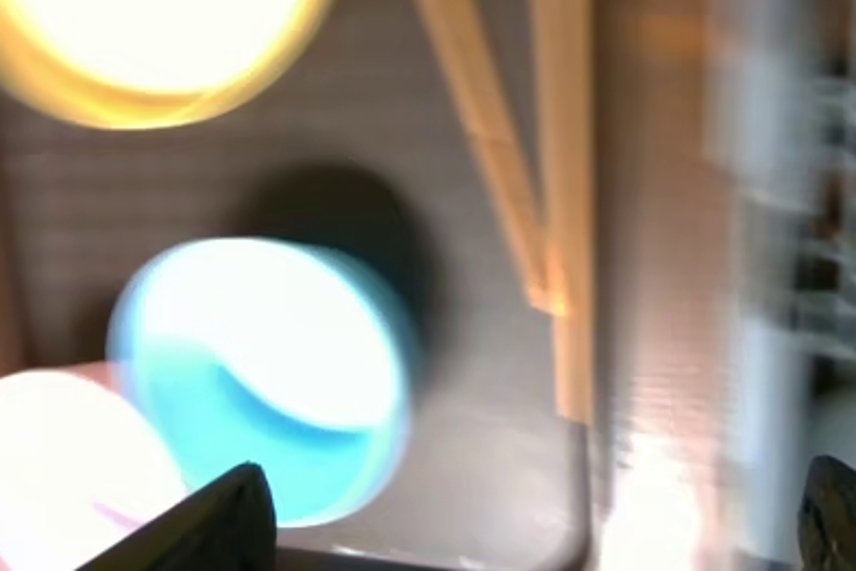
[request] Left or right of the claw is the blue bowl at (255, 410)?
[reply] Left.
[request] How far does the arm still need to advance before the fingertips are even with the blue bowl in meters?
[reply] 0.193 m.
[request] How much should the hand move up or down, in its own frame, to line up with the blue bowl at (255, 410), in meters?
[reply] Down: 0.123 m.
